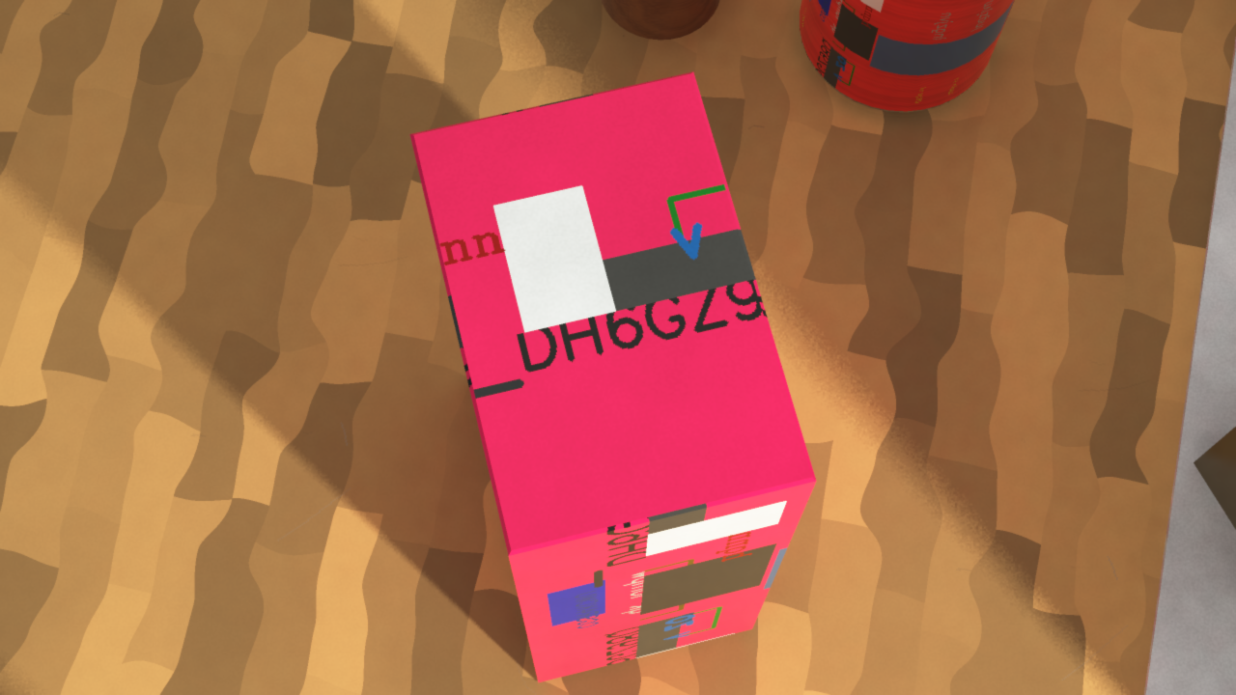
Prompt: depth of the box near x=617, y=370
In cm, please. A rough figure will do.
Response: About 36 cm

Prompt: Pick the farther one: point x=551, y=121 or point x=454, y=357.
Response: Point x=454, y=357

Prompt: If I'm looking through this camera, how far away is point x=474, y=181 in cm? A rough figure will do.
Response: About 38 cm

Prompt: 20 cm — is point x=669, y=179 closer than that to the camera? Reply YES or NO.
Response: NO

Prompt: Distance of point x=661, y=491 from camera < 30 cm? Reply YES or NO.
Response: NO

Prompt: distance camera point x=656, y=518
In cm, please. A rough figure will do.
Response: About 35 cm

